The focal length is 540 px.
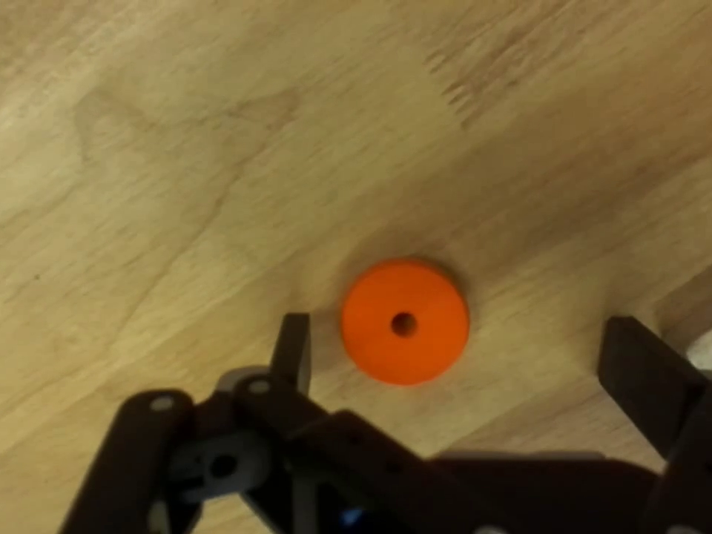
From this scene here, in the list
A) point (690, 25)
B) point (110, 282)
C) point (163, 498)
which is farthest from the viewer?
point (110, 282)

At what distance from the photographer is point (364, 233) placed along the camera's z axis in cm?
15.8

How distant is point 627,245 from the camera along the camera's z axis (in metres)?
0.15

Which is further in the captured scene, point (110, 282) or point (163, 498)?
point (110, 282)

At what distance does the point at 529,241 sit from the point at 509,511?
0.09 m

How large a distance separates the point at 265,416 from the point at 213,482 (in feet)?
0.07

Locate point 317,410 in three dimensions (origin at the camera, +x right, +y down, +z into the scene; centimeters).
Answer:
(-0.7, 2.8, 10.4)

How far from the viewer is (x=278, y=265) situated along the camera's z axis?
0.16m

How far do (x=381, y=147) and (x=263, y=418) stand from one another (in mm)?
84

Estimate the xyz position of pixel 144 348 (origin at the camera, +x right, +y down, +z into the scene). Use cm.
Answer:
(-6.6, 2.6, 16.9)

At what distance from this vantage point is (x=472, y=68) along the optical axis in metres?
0.15

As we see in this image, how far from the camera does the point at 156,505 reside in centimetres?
8.3

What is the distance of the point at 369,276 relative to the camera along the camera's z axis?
0.505ft

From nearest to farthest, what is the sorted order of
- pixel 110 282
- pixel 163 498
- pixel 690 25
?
1. pixel 163 498
2. pixel 690 25
3. pixel 110 282

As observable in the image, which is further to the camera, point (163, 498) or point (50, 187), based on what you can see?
point (50, 187)

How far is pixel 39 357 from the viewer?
0.17 metres

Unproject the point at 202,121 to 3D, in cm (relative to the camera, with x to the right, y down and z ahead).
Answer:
(-4.4, -4.1, 15.5)

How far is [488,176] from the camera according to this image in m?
0.15

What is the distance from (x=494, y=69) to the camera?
0.485 ft

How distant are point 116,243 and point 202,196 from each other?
0.100 ft

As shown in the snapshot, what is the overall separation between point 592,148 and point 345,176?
0.225 ft

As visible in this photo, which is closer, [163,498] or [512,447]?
[163,498]

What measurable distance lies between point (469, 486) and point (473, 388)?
83 millimetres
